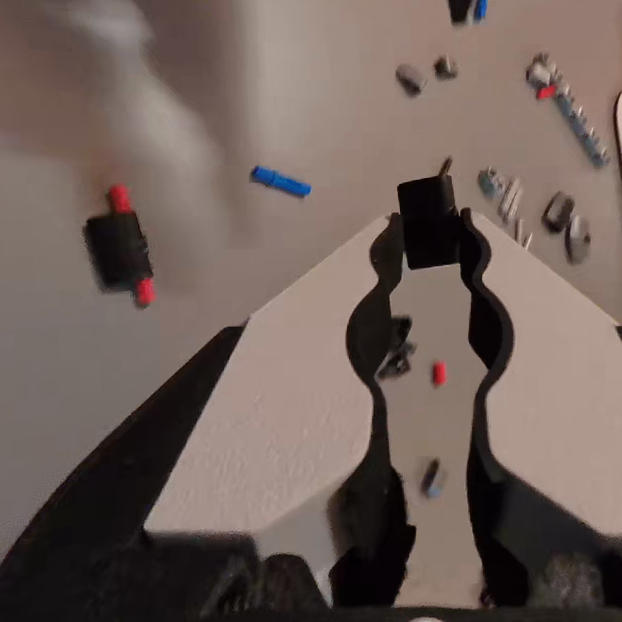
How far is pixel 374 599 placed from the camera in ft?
0.811

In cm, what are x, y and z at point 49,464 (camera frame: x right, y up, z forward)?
(-7.7, -4.6, 20.2)

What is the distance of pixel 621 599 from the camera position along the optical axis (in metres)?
0.058

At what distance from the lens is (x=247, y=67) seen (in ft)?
0.770

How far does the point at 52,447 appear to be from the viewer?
0.203 metres

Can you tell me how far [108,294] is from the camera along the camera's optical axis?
21.1 centimetres

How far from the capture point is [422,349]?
10.43 inches

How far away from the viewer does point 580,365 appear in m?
0.079

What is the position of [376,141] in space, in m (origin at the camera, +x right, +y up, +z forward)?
(0.034, 0.082, 0.260)

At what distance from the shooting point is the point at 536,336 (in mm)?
86

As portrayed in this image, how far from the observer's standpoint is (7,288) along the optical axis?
19.9cm
